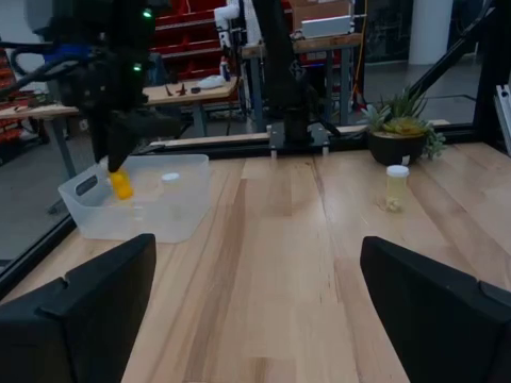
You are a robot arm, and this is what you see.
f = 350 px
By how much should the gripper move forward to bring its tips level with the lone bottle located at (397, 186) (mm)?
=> 346
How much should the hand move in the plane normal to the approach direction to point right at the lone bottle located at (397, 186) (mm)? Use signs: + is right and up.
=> [209, -93]
